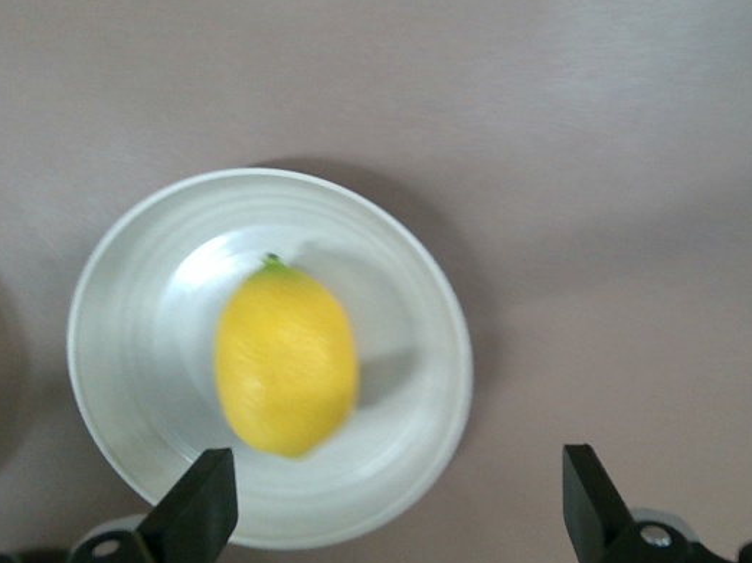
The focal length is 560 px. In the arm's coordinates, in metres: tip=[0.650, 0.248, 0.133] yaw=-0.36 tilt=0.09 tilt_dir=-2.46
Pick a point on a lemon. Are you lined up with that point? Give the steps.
Lemon: pixel (287, 362)
Going straight down, the gripper lands at: (422, 329)
Error right in the image ≈ -0.055 m
Error up in the image ≈ 0.001 m
Image right, in the arm's axes = (cos(yaw), sin(yaw)) = (cos(-0.36), sin(-0.36)) = (0.936, -0.352)
Image up, in the arm's axes = (-sin(yaw), cos(yaw)) = (0.352, 0.936)
Move = error right × image right + error up × image up = -0.055 × (0.936, -0.352) + 0.001 × (0.352, 0.936) = (-0.051, 0.020) m
Target = tip + move = (0.650, 0.248) + (-0.051, 0.020) = (0.599, 0.268) m
Length of the move = √((-0.051)² + 0.020²) = 0.055 m
Lined up (within 0.02 m)? 0.055 ≥ 0.02, so no
